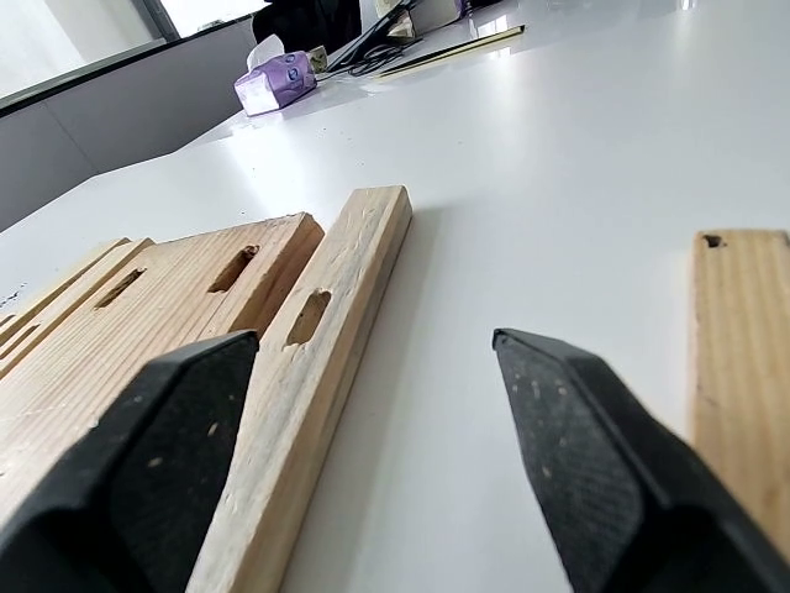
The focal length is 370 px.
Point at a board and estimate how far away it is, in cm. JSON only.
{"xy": [742, 266], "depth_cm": 10.9}
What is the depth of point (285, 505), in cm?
10.4
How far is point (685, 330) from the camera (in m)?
0.115
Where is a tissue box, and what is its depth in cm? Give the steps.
Location: (275, 83)
Edges: (241, 100), (310, 66)
Apparent size = sqrt((310 - 241)^2 + (100 - 66)^2) = 77 px
Real size ≈ 14.1 cm
Depth = focal length * real size / apparent size = 370 * 14.1 / 77 = 67.8 cm
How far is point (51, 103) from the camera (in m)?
1.192
